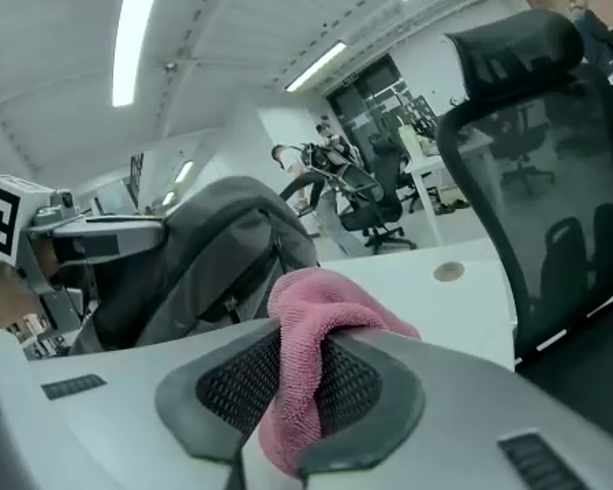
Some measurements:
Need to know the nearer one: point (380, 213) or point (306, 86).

It looks like point (380, 213) is nearer.

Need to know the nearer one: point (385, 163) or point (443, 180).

It looks like point (385, 163) is nearer.

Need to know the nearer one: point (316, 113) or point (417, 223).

It looks like point (417, 223) is nearer.

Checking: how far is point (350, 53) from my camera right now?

Point (350, 53) sits about 9.8 feet away.

